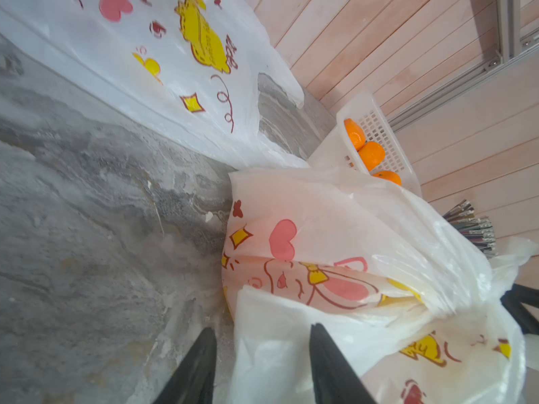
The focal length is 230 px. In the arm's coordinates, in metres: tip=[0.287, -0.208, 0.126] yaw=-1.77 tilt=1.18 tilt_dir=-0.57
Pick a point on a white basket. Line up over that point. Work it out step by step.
White basket: at (334, 153)
Spot straight below the gripper: (238, 337)
Gap right in the picture: about 0.150 m
Gap up in the picture: about 0.215 m
Picture right, in the arm's axes = (cos(yaw), sin(yaw)) = (cos(-1.77), sin(-1.77)) = (-0.198, -0.980)
Picture up, in the arm's axes = (-sin(yaw), cos(yaw)) = (0.980, -0.198)
Move = gap right * picture right + gap up * picture up = 0.150 * (-0.198, -0.980) + 0.215 * (0.980, -0.198) = (0.181, -0.190) m
Target = tip + move = (0.287, -0.208) + (0.181, -0.190) = (0.468, -0.398) m
Length of the move = sqrt(0.181^2 + (-0.190)^2) = 0.262 m
Lined up before moving (within 0.02 m)? 0.262 >= 0.02, so no
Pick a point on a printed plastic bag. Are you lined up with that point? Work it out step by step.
Printed plastic bag: at (170, 59)
Spot straight below the gripper: (238, 337)
Gap right in the picture: about -0.064 m
Gap up in the picture: about 0.231 m
Picture right, in the arm's axes = (cos(yaw), sin(yaw)) = (cos(-1.77), sin(-1.77)) = (-0.198, -0.980)
Picture up, in the arm's axes = (-sin(yaw), cos(yaw)) = (0.980, -0.198)
Move = gap right * picture right + gap up * picture up = -0.064 * (-0.198, -0.980) + 0.231 * (0.980, -0.198) = (0.239, 0.017) m
Target = tip + move = (0.287, -0.208) + (0.239, 0.017) = (0.526, -0.191) m
Length of the move = sqrt(0.239^2 + 0.017^2) = 0.240 m
Lined up (within 0.02 m)? 0.240 >= 0.02, so no
